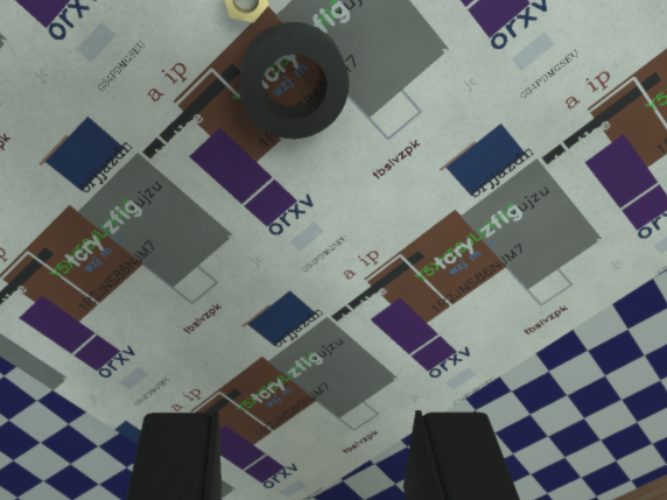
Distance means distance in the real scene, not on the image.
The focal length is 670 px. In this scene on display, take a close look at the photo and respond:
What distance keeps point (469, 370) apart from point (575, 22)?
0.23m

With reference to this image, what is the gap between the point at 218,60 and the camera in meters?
0.33

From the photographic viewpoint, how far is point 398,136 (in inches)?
14.31

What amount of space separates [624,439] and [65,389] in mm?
400

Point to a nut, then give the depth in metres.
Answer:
(234, 7), 0.310 metres

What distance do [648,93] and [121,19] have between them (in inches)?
10.79

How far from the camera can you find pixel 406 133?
363mm

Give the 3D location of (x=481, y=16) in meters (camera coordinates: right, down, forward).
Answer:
(0.072, -0.115, 0.335)

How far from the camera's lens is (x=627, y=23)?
34.5 centimetres

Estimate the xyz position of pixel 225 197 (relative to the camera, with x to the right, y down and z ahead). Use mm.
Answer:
(-61, -30, 372)

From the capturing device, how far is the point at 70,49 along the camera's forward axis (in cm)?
32.1

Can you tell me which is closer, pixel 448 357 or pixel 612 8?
pixel 612 8

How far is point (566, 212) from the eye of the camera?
15.70 inches

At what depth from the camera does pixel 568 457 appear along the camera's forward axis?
512mm

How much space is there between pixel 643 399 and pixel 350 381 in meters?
0.21

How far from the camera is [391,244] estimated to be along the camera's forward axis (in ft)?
1.31
